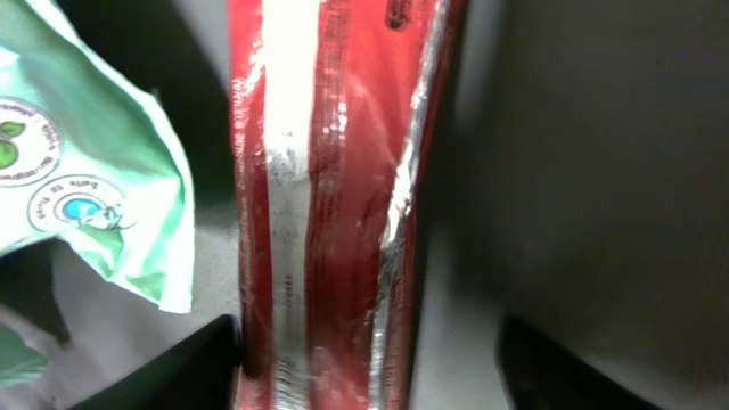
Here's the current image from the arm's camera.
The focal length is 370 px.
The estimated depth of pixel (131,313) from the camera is 11 cm.
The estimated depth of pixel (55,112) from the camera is 7 cm.
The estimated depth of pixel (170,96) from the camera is 9 cm.
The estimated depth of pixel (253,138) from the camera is 7 cm.
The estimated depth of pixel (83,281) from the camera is 11 cm.
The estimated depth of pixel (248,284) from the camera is 8 cm.
